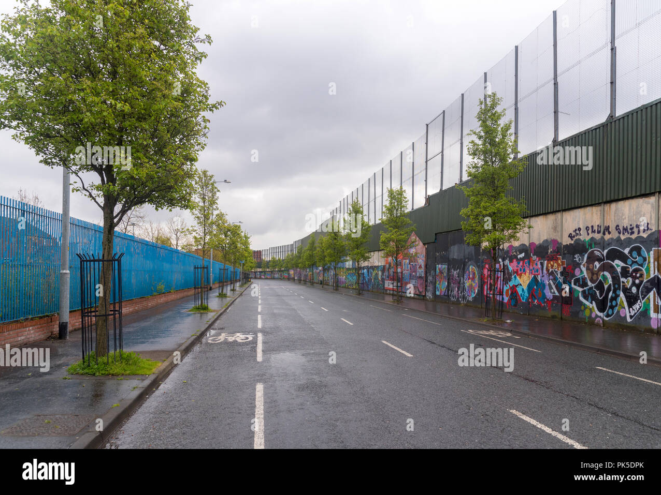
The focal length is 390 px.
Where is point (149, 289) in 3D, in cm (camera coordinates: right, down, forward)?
(-936, 217, 2049)

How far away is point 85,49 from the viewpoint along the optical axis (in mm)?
6869

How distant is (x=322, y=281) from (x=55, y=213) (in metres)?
52.5

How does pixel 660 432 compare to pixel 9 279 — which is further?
pixel 9 279

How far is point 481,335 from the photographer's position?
1240 cm

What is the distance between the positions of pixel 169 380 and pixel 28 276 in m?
5.41

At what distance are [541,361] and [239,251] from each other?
33740 millimetres

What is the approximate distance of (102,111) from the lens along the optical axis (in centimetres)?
655

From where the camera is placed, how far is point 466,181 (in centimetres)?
2407

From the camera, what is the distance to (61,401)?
5.49 m

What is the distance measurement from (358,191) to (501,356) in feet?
143

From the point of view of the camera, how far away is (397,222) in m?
28.0

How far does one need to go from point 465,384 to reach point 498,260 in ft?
49.7

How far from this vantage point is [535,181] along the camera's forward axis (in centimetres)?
1803

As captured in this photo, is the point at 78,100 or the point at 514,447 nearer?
the point at 514,447

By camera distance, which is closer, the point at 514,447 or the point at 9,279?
the point at 514,447

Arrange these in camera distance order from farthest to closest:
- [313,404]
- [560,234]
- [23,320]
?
[560,234] > [23,320] > [313,404]

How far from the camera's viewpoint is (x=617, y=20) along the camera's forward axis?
1451 centimetres

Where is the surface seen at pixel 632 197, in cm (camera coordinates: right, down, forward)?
(1026, -171, 1335)

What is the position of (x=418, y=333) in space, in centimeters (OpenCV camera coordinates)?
(281, 277, 1261)

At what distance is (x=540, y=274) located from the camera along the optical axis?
17359mm

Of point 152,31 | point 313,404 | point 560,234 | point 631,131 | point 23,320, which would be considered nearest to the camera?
point 313,404
